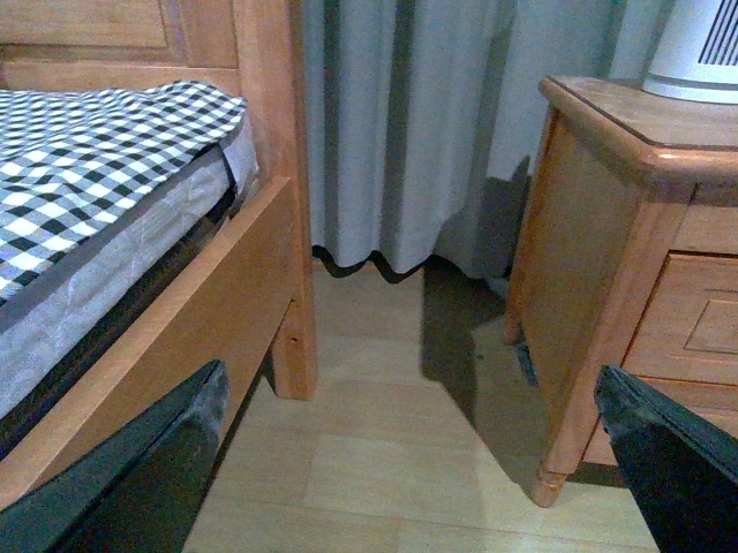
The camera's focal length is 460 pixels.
Is the nightstand seen at <600, 220> farther from the camera than the checked mattress seen at <93, 150>, or is it the other way around?
the nightstand
Which is closest to the camera between pixel <208, 225> and pixel <110, 301>?
pixel <110, 301>
Quick one: depth of pixel <204, 385> (centimeters)?
~8.9 centimetres
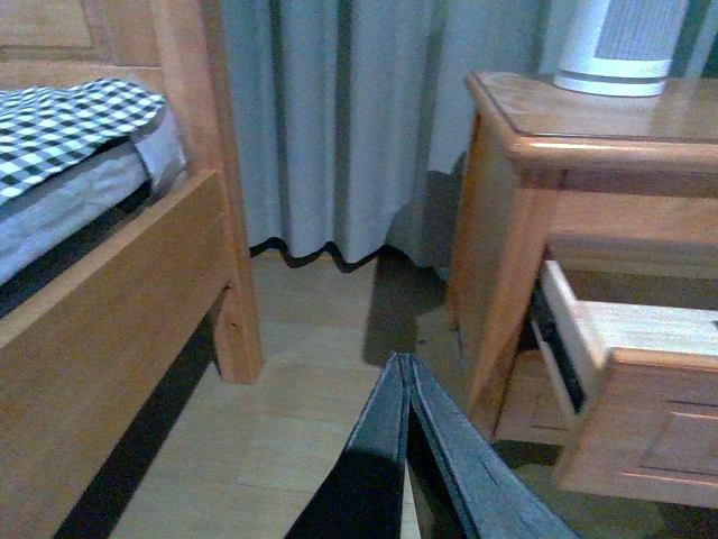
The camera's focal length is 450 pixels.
Is pixel <596, 230> farther from the camera than pixel <259, 180>, or is it the other way around?
pixel <259, 180>
Which is closest to the camera between pixel <340, 55> and pixel <581, 450>?
pixel <581, 450>
Quick one: depth of pixel <673, 239> (centimeters)?
~40.5 centimetres
